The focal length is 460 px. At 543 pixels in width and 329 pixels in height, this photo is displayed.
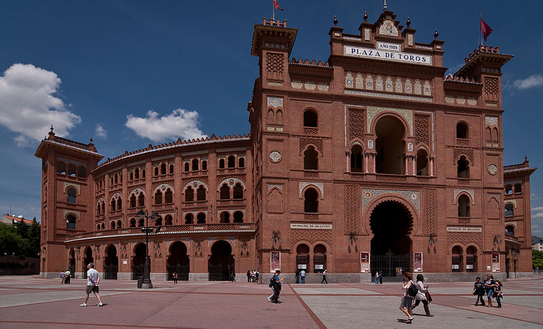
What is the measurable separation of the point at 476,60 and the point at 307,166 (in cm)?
1856

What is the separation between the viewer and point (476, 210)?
41.1m

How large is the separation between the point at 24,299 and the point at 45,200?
150ft

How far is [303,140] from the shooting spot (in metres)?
38.9

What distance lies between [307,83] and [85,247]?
110ft

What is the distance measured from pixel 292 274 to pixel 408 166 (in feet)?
45.3

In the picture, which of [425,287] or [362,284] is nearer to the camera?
[425,287]

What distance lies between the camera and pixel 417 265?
1531 inches

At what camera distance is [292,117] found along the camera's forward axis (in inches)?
1531

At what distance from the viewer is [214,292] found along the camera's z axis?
25.8 m

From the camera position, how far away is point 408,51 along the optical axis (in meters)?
41.7

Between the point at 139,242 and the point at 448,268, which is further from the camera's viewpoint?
the point at 139,242

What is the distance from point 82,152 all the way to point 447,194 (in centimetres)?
4837

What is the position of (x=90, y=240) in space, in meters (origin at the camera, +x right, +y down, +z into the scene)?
(-20.75, 8.76, 53.28)

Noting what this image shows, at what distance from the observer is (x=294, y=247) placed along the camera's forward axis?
3706 cm

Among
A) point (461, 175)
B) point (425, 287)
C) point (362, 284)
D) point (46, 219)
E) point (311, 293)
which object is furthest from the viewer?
point (46, 219)

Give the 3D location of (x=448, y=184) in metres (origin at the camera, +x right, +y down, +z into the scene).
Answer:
(15.56, 1.76, 40.72)

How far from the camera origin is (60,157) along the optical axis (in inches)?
2467

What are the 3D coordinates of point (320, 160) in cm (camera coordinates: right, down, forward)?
(406, -37, 3888)

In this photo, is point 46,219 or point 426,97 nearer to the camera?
point 426,97

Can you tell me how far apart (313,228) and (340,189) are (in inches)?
154

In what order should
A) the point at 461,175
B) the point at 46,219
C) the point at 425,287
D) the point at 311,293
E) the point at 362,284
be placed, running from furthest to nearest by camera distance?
the point at 46,219 > the point at 461,175 > the point at 362,284 > the point at 311,293 > the point at 425,287

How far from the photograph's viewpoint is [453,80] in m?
41.9
